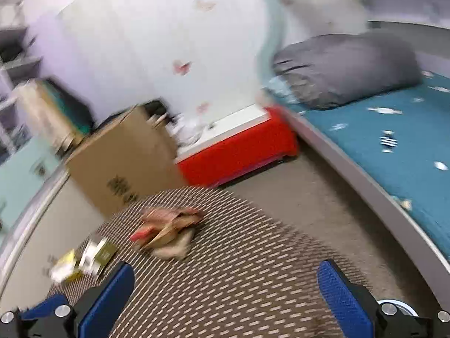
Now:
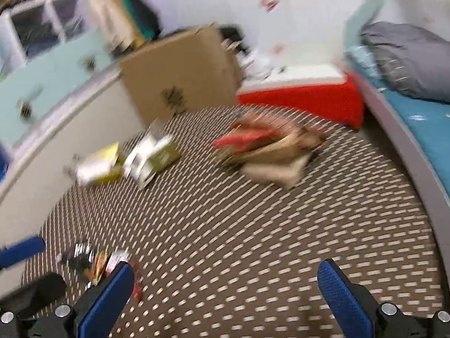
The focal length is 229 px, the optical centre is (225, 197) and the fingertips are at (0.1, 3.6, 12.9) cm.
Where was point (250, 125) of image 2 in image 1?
[146, 220]
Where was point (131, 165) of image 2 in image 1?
[84, 266]
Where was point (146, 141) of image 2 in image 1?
[90, 246]
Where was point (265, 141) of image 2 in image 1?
[155, 232]
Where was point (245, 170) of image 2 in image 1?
[153, 253]
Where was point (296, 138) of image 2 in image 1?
[172, 224]
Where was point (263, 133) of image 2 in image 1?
[152, 226]
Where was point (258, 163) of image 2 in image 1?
[158, 247]
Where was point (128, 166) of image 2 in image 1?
[82, 267]
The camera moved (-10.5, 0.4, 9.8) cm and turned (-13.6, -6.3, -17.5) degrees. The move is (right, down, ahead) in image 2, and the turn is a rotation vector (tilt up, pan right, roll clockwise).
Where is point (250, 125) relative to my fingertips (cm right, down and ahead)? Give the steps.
Same point in image 1: (146, 220)
Lens distortion: too large to triangulate
Estimated depth ≈ 25.2 cm
Right of the camera ≈ 2.8 cm
Down from the camera ≈ -8.3 cm
Offset = (right, down, depth) − fingertips = (2.8, -8.3, 25.2) − (0.1, 3.6, 12.9) = (2.7, -11.9, 12.3) cm
If I closed now, would that point be between the fingertips? no
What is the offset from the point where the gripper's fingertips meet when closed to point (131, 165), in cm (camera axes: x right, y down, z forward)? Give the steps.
Same point in image 1: (84, 266)
Lens distortion: too large to triangulate
Estimated depth ≈ 28.4 cm
Right of the camera ≈ -12.5 cm
Down from the camera ≈ -4.3 cm
Offset = (right, down, depth) − fingertips = (-12.5, -4.3, 28.4) − (0.1, 3.6, 12.9) = (-12.6, -7.9, 15.5) cm
If I closed now, would that point be between the fingertips? no
